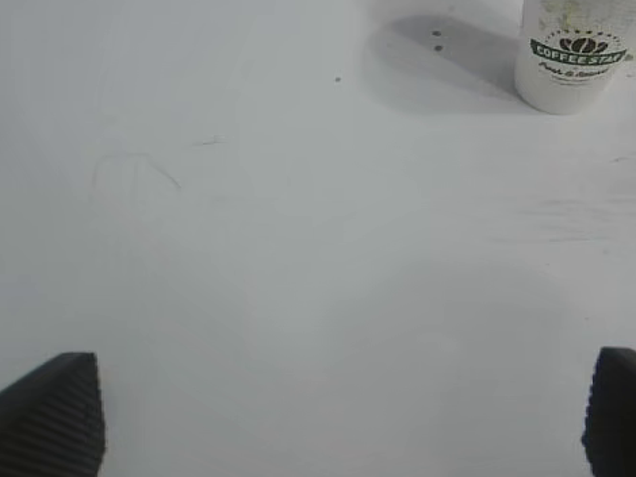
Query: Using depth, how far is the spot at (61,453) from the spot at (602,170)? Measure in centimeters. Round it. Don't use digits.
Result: Forty centimetres.
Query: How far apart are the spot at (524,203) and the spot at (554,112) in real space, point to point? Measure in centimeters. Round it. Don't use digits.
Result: Eight centimetres.
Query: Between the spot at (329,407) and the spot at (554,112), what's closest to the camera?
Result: The spot at (329,407).
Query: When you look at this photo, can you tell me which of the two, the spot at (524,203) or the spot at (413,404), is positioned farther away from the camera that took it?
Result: The spot at (524,203).
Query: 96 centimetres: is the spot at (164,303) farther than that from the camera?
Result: Nope.
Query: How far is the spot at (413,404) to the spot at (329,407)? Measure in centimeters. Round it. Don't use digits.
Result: Four centimetres.
